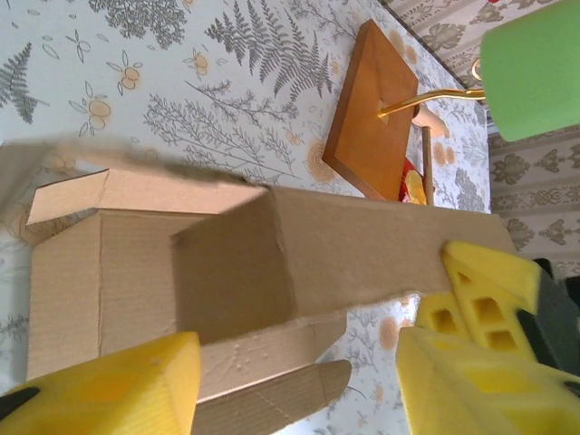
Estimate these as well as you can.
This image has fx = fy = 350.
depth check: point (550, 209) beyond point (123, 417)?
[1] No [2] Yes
2
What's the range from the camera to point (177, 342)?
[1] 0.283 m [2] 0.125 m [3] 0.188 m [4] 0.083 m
4
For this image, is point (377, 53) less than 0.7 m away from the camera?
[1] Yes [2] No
1
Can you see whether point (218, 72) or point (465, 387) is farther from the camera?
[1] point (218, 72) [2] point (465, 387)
1
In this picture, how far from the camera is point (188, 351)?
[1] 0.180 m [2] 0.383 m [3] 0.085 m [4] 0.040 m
3
